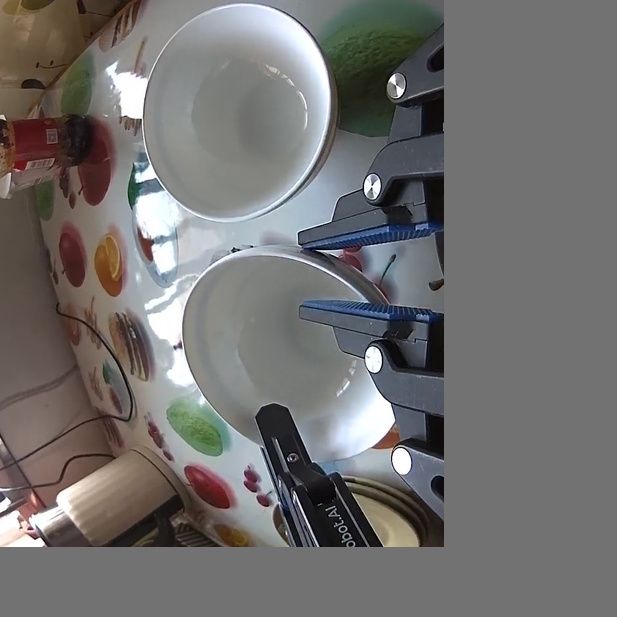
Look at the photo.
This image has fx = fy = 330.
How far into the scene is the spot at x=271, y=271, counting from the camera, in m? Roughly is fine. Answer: 0.14
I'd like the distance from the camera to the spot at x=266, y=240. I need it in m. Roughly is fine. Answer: 0.23
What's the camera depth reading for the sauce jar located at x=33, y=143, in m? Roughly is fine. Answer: 0.29
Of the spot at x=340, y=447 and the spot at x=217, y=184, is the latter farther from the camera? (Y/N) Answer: Y
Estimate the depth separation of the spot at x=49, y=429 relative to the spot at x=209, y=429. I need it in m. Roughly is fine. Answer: 0.18
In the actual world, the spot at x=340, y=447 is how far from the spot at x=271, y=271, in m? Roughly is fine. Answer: 0.09
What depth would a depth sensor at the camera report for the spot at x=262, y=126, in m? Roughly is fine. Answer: 0.18
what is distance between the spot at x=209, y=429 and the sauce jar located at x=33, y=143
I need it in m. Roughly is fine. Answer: 0.37
